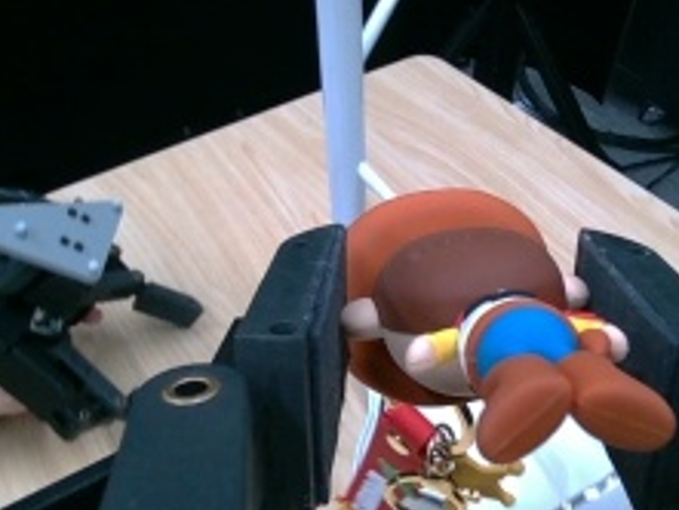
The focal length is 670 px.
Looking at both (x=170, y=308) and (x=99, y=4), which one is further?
(x=99, y=4)

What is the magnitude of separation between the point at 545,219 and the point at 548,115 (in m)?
1.213

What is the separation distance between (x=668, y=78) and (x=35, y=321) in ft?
4.992

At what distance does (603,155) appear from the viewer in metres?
1.506

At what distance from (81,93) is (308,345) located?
112.0 cm

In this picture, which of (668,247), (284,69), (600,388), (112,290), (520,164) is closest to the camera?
(600,388)

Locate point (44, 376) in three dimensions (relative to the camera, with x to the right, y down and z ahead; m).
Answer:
(-0.145, 0.061, 0.347)

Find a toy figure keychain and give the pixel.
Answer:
(480,333)

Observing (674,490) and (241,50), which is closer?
(674,490)

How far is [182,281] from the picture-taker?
49.2cm

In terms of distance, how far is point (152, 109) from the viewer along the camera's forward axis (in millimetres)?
1176

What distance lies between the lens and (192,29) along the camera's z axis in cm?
113.5

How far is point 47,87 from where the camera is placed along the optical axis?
3.454 ft

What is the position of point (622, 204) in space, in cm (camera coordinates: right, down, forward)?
(22.6, -4.1, 51.4)

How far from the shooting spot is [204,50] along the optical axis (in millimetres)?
1169

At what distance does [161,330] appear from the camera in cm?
46.1

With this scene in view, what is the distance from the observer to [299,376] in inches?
2.88

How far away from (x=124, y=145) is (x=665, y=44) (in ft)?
3.823
